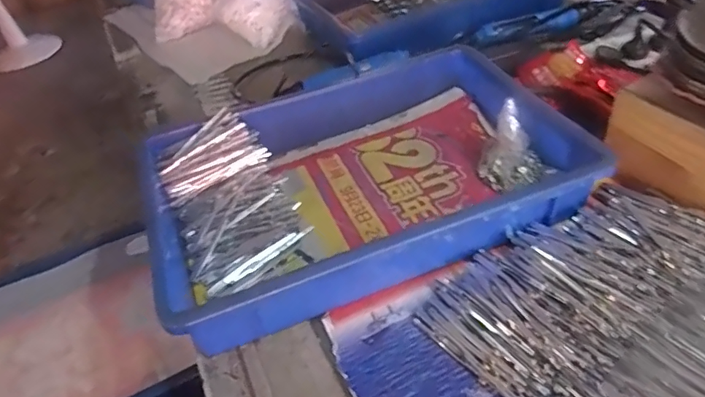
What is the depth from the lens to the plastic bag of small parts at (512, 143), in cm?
55.3
